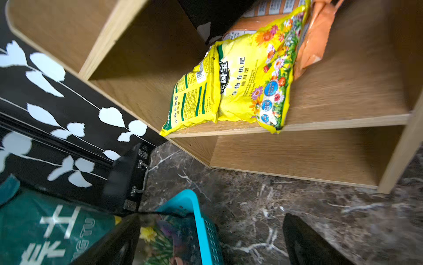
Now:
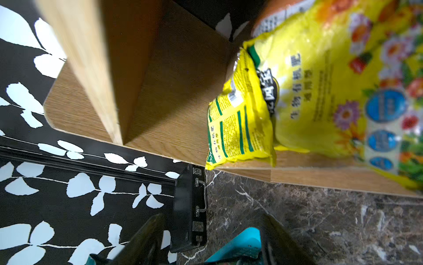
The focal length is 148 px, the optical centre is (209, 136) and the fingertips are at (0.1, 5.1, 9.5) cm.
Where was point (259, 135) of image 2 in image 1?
[211, 102]
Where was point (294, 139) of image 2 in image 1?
[230, 106]
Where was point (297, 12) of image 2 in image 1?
[249, 34]
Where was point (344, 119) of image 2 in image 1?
[256, 95]
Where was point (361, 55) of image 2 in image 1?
[268, 64]
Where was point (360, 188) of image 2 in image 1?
[264, 171]
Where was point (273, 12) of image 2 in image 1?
[238, 30]
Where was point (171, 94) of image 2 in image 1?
[147, 60]
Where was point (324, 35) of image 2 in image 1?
[257, 51]
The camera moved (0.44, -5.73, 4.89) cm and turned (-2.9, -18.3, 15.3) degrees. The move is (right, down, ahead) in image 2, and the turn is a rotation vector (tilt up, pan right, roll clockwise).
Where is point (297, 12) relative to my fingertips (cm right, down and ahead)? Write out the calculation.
Same point in image 1: (249, 34)
Lens distortion: small, but non-square pixels can throw off triangulation
Depth by eye ≈ 10.7 cm
Right of the camera ≈ 6.4 cm
Down from the camera ≈ -8.3 cm
From the fingertips = (right, down, depth) - fingertips = (6.4, -8.3, 10.7) - (0.1, 5.1, 9.5) = (6.3, -13.4, 1.2) cm
Would closing now pinch that exact spot? no
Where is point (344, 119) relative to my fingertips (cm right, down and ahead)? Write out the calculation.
Same point in image 1: (256, 95)
Lens distortion: small, but non-square pixels can throw off triangulation
Depth by eye ≈ 8.7 cm
Right of the camera = (x - centre x) * depth / focal length = (344 - 209) * 8.7 / 148 = 7.9 cm
Down from the camera = (y - centre y) * depth / focal length = (119 - 136) * 8.7 / 148 = -1.0 cm
From the fingertips = (right, down, depth) - fingertips = (7.9, -1.0, 8.7) - (0.1, 5.1, 9.5) = (7.8, -6.1, -0.8) cm
Would closing now pinch that exact spot? no
